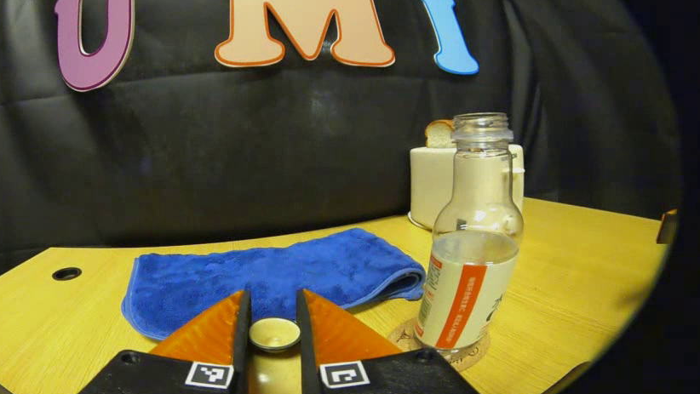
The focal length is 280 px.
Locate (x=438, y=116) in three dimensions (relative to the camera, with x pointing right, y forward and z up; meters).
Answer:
(0.209, 0.567, 0.195)

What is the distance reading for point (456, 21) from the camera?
56.8 cm

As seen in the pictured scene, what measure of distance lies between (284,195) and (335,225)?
0.428 ft

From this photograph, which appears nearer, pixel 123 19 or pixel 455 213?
pixel 455 213

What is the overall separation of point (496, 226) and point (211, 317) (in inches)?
6.41

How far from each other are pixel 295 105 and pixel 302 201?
0.20m

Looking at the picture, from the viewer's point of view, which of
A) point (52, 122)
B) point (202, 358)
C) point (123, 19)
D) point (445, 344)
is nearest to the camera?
point (202, 358)

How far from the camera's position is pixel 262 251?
333 millimetres

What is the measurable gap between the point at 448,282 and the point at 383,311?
0.409ft

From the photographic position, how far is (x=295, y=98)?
1.413ft

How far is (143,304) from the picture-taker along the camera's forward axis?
0.19m

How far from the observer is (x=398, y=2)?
1.583 feet

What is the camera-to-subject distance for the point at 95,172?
1.033 feet

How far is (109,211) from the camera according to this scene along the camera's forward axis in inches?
13.64

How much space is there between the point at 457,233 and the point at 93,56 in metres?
0.56

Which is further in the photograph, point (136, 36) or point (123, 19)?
point (136, 36)

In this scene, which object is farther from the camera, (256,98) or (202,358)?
(256,98)

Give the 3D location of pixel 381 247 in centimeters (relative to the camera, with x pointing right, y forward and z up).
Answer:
(4.1, 33.3, -7.0)

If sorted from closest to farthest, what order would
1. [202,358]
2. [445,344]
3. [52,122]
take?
[202,358] → [445,344] → [52,122]

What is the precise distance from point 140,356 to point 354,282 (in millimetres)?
233

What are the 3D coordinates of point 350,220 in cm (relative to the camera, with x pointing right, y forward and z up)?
(0.2, 54.7, -5.4)

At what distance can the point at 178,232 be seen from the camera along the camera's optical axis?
1.367 feet

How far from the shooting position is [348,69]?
45.9cm
